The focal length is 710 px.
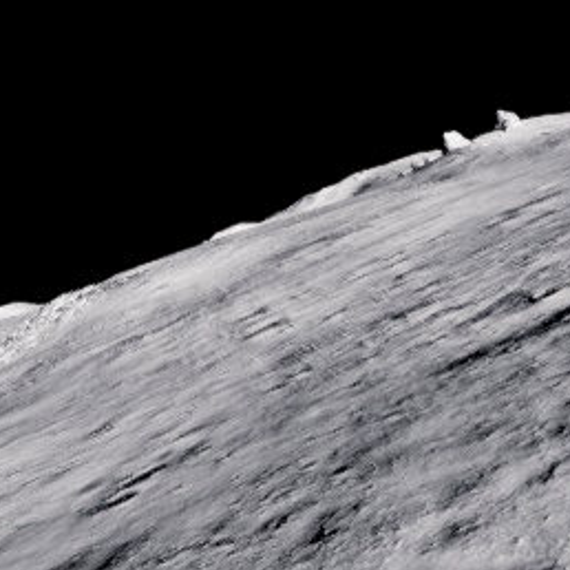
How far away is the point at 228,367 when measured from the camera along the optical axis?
22537 millimetres

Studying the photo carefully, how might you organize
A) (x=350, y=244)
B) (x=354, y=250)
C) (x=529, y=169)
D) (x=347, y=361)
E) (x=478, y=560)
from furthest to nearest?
(x=529, y=169) → (x=350, y=244) → (x=354, y=250) → (x=347, y=361) → (x=478, y=560)

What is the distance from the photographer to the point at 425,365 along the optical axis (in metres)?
16.6

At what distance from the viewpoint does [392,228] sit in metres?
36.2

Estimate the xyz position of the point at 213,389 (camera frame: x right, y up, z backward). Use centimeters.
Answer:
(-221, -319, -2086)

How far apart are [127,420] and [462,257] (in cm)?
1237

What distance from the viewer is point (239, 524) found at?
40.0 feet

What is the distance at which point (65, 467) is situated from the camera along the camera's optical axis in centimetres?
1888

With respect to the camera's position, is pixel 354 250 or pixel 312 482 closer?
pixel 312 482

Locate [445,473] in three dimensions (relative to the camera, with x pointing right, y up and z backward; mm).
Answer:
(2471, -3050, -11627)

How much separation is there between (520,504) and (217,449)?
772cm

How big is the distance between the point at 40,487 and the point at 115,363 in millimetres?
11972

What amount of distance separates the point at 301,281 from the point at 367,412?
16.6 m

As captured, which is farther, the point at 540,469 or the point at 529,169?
the point at 529,169

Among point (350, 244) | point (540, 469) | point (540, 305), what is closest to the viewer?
point (540, 469)

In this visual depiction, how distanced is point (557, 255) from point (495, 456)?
35.4 ft

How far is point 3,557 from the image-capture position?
46.4 feet

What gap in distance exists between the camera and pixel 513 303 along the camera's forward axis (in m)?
18.5

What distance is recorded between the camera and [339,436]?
14.5 meters

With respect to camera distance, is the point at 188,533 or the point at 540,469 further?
the point at 188,533

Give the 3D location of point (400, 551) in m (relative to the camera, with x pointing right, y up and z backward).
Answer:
(1.55, -3.72, -9.96)

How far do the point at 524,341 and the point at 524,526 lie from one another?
22.4ft

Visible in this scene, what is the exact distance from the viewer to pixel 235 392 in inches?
782
